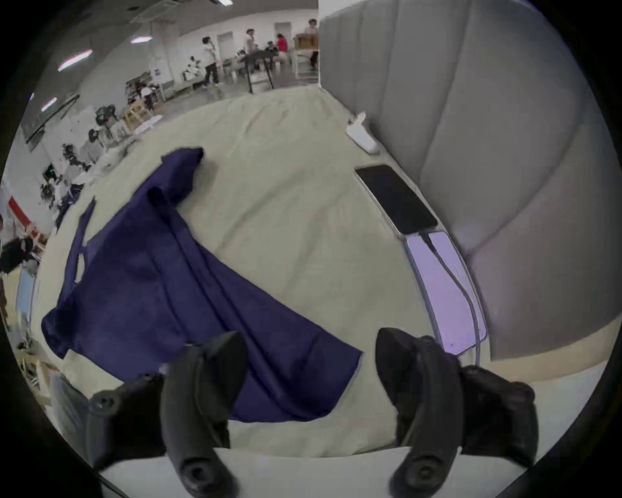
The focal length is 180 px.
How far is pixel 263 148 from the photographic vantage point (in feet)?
1.031

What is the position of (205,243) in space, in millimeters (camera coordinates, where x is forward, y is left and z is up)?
(215, 137, 9)

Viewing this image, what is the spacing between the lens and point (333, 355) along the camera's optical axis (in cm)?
15.2

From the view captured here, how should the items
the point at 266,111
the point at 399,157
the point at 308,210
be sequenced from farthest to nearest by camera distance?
the point at 266,111 → the point at 399,157 → the point at 308,210

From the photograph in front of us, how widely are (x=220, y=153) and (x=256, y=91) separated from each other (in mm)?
551

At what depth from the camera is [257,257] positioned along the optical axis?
204mm

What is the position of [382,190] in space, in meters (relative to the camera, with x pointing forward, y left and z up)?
(0.246, -0.103, 0.086)

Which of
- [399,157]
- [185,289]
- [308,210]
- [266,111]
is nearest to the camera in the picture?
[185,289]

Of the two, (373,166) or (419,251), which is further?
(373,166)

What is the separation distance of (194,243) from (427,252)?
0.958 ft

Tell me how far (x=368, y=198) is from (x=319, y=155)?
0.125 m

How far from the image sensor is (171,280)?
7.26 inches

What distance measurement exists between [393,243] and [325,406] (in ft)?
0.633

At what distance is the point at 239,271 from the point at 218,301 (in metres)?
0.041

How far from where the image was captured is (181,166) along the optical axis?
253mm

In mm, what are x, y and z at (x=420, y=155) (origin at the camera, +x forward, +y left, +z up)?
(235, -175, 150)

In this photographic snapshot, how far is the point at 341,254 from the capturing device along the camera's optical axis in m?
0.205

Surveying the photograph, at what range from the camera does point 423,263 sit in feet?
0.627

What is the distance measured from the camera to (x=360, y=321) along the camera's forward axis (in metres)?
0.169

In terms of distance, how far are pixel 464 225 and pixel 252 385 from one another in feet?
1.011

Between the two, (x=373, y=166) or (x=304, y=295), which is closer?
(x=304, y=295)

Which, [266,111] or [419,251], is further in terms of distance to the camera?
[266,111]

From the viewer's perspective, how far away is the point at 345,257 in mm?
203
